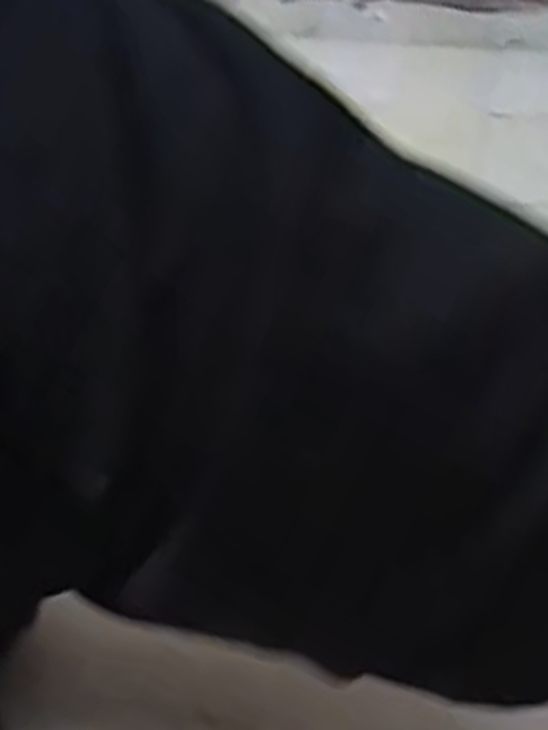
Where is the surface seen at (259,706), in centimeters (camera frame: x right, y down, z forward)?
(-0.4, 10.8, 34.0)

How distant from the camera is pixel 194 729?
1.114ft

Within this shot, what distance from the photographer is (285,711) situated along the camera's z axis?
338 millimetres

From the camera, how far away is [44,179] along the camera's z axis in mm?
171

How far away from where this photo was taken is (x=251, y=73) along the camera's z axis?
0.185m

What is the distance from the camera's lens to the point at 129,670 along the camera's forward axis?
35.2 centimetres

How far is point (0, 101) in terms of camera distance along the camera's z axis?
168 mm

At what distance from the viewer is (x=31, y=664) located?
352 mm

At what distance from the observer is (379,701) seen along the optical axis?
0.337 m

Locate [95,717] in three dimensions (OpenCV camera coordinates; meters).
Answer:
(-0.056, 0.112, 0.343)

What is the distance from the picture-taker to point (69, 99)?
0.559ft
